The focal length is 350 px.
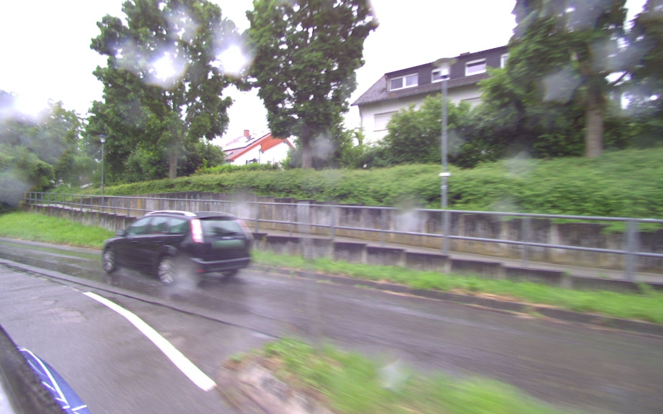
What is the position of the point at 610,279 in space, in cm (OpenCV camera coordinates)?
(444, 112, 561)

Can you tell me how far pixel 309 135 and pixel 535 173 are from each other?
851 cm

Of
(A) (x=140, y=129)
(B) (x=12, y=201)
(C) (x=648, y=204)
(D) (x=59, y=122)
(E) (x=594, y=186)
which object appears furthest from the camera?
(D) (x=59, y=122)

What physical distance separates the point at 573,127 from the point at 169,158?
782 inches

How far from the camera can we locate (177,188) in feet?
59.7

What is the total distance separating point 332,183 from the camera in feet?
39.5

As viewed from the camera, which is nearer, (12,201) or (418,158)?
(418,158)

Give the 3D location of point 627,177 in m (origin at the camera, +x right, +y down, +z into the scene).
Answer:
(6.78, -0.65, 8.08)

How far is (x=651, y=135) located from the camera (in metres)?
12.9

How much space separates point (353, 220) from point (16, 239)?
19111mm

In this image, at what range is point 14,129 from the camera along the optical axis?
38.7 meters

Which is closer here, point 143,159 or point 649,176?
point 649,176

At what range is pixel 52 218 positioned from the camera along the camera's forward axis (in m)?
21.6

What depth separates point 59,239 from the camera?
52.1 feet

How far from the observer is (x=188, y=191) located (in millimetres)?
17605

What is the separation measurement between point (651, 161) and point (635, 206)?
1.83m

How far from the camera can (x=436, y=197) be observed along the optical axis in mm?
10284

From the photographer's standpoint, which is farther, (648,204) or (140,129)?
(140,129)

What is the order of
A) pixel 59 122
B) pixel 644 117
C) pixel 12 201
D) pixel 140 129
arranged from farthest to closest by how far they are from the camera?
pixel 59 122 → pixel 12 201 → pixel 140 129 → pixel 644 117

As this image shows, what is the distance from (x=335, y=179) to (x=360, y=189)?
136 cm

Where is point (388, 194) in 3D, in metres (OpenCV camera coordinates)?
(1.74, -0.36, 10.75)

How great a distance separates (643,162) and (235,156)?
39.9 meters

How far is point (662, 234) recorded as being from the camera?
22.6 feet
